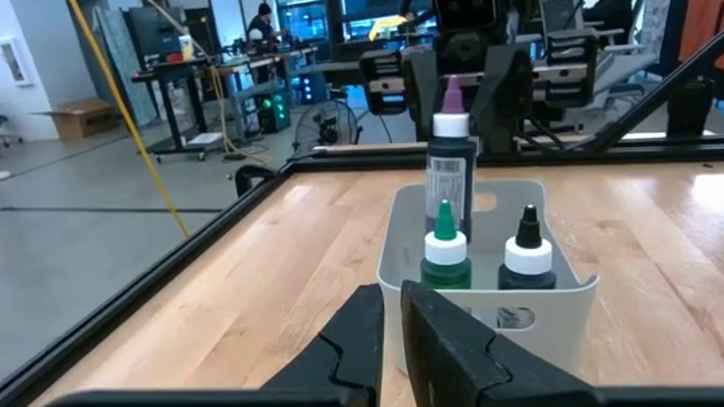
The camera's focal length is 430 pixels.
<question>What distance separates the purple-tipped bottle at pixel x=451, y=159 from the camera?
(A) 0.16 metres
(B) 0.30 metres
(C) 1.12 metres
(D) 0.58 metres</question>
<answer>B</answer>
<question>i need the depth for point x=84, y=97
(A) 2.13 metres
(B) 3.56 metres
(C) 1.27 metres
(D) 5.95 metres</question>
<answer>D</answer>
<question>Along the viewing direction, how far away is point x=352, y=342?
(A) 0.03 metres
(B) 0.07 metres
(C) 0.15 metres</question>
<answer>B</answer>
<question>Need depth of point x=307, y=125 from the camera.
(A) 3.64 metres
(B) 1.85 metres</question>
<answer>A</answer>
<question>Tell me the distance from the camera to point x=119, y=214.
(A) 1.99 metres
(B) 3.17 metres
(C) 1.25 metres
(D) 0.78 metres</question>
<answer>B</answer>
